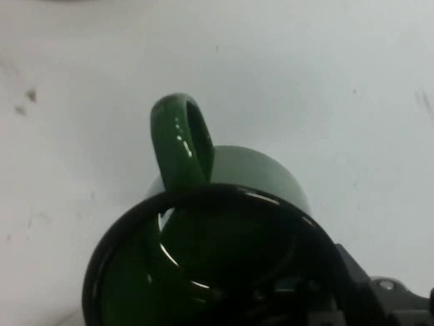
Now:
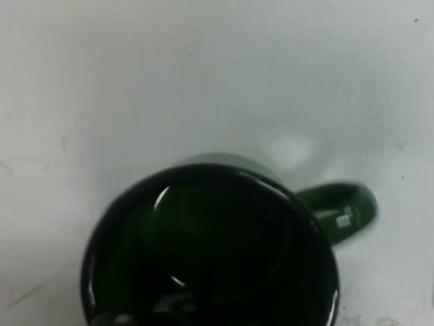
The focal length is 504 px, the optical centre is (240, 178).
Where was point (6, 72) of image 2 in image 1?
[48, 143]
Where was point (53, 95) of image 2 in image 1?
[84, 158]
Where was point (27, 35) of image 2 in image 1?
[65, 115]
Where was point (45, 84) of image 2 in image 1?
[78, 150]
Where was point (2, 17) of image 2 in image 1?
[47, 103]
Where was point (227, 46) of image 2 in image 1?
[216, 115]
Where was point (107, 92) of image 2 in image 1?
[126, 154]
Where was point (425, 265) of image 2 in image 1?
[383, 279]
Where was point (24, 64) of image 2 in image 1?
[63, 137]
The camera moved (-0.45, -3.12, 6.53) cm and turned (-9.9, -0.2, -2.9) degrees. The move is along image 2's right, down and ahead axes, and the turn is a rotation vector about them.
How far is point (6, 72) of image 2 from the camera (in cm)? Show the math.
In image 1: (48, 143)
Lens distortion: small
With the camera's turn undone = (48, 143) rotated by (9.9, 0.2, 2.9) degrees = (49, 44)
Parallax in x = 49 - 6 = 43 px
Pixels from centre = 49 - 240 = -191 px
Depth = (focal length · move right - pixels from centre · move ahead) / parallax = (504 · (-0.45) - (-191) · 6.53) / 43 = (-226.8 - (-1247.23)) / 43 = 1020.43 / 43 = 23.7 cm
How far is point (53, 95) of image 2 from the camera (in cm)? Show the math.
In image 1: (84, 158)
Lens distortion: small
With the camera's turn undone = (84, 158) rotated by (9.9, 0.2, 2.9) degrees = (86, 61)
Parallax in y = 61 - 95 = -34 px
Pixels from centre = 61 - 178 = -117 px
Depth = (focal length · move down - pixels from centre · move ahead) / parallax = (504 · (-3.12) - (-117) · 6.53) / (-34) = (-1572.48 - (-764.01)) / (-34) = -808.47 / (-34) = 23.8 cm
